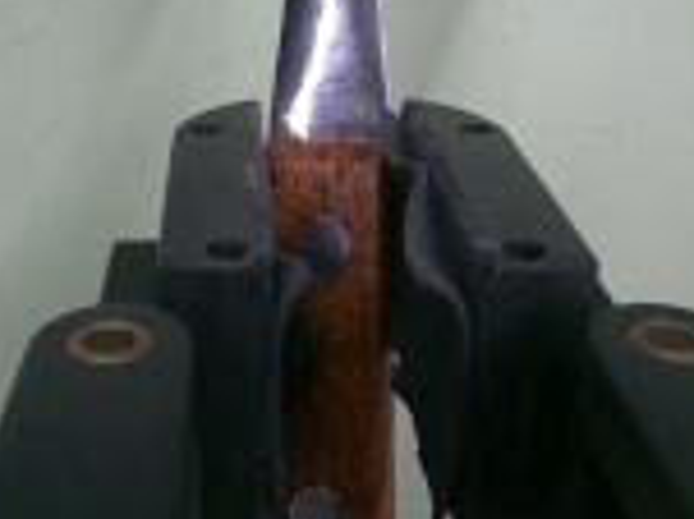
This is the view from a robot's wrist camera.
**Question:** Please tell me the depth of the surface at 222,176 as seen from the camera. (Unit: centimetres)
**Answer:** That's 9.0cm.

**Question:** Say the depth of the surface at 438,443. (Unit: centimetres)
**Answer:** Maybe 8.4cm.

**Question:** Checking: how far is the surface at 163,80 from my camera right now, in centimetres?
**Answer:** 14.4cm or so.

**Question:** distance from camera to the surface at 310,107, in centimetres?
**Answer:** That's 9.8cm.

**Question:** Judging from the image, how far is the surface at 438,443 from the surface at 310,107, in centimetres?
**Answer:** Somewhere around 3.5cm.

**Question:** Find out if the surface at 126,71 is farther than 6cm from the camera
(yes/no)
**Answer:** yes

